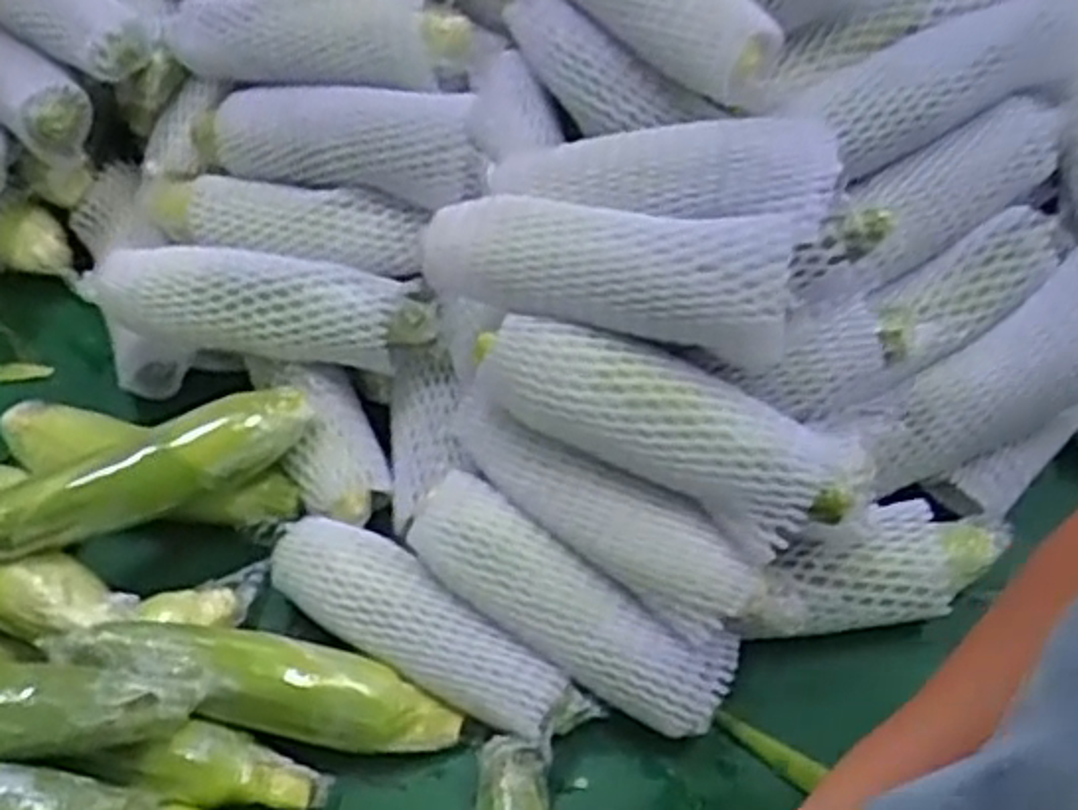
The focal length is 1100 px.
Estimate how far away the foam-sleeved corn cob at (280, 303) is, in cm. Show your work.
Opposite edges: (81, 279), (437, 328)
Physical span ~ 25.2 cm
Apparent span = sqrt((437 - 81)**2 + (328 - 279)**2) = 359 px
Distance from the camera = focal length * physical span / apparent span = 1100 * 25.2 / 359 = 77.2 cm
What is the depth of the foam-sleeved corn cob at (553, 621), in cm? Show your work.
Opposite edges: (414, 512), (721, 700)
Physical span ~ 22.2 cm
Apparent span = sqrt((721 - 414)**2 + (700 - 512)**2) = 360 px
Distance from the camera = focal length * physical span / apparent span = 1100 * 22.2 / 360 = 67.8 cm
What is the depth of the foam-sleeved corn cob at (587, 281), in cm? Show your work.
Opposite edges: (423, 249), (790, 294)
Physical span ~ 21.4 cm
Apparent span = sqrt((790 - 423)**2 + (294 - 249)**2) = 370 px
Distance from the camera = focal length * physical span / apparent span = 1100 * 21.4 / 370 = 63.6 cm
